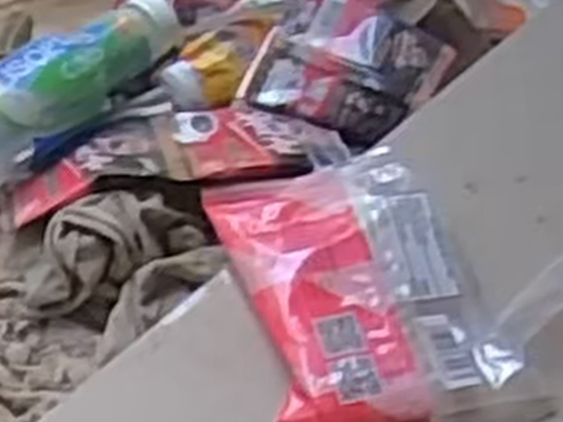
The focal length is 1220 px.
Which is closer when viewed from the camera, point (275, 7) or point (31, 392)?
point (31, 392)

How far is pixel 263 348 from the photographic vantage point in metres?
0.61

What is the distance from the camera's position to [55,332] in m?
0.66

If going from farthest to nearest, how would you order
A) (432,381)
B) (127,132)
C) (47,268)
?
(127,132), (47,268), (432,381)

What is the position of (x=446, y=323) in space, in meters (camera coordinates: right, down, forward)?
(0.081, 0.055, 0.615)

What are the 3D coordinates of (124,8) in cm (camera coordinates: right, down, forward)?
(-9.7, -12.5, 74.6)

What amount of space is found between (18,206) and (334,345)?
204mm

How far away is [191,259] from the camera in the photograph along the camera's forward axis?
2.229ft

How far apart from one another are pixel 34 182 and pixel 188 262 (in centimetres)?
10.4

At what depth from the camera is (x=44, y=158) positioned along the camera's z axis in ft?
2.31

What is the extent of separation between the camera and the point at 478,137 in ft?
2.26

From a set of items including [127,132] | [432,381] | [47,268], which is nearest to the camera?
[432,381]

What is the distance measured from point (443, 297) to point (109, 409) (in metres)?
0.17

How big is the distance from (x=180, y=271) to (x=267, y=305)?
80mm

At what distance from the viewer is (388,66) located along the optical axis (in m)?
0.74

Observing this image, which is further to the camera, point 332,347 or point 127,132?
point 127,132

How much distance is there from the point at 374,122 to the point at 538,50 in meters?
0.10

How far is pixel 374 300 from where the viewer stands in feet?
2.00

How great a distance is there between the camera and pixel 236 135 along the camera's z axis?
721 mm

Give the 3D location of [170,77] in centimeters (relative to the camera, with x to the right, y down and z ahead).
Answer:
(-6.9, -8.3, 76.2)

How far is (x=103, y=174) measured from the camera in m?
0.68

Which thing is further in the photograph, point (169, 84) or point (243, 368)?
point (169, 84)

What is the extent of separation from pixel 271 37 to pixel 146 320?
0.21 metres
